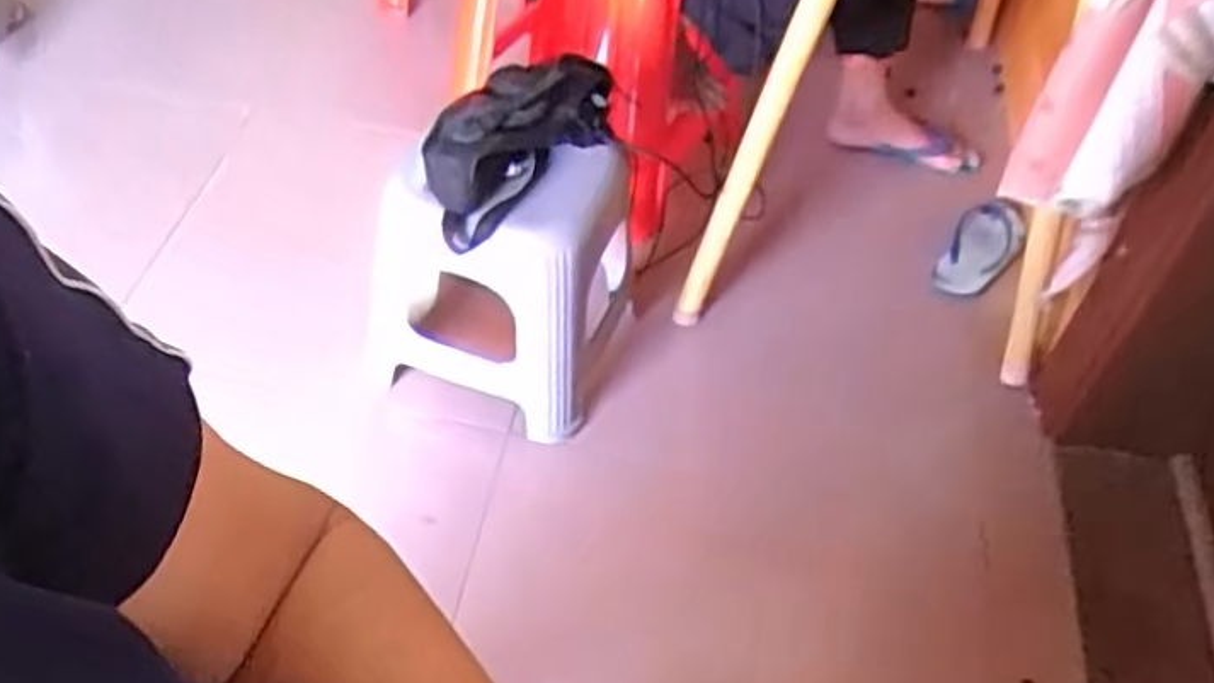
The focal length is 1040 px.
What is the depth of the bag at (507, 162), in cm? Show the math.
Endpoints: (436, 201), (604, 68)
Real size ≈ 26.2 cm
Size in pixels = √((604 - 436)² + (201 - 68)²) = 214 px
Depth = focal length · real size / size in pixels = 1040 · 26.2 / 214 = 127.3 cm
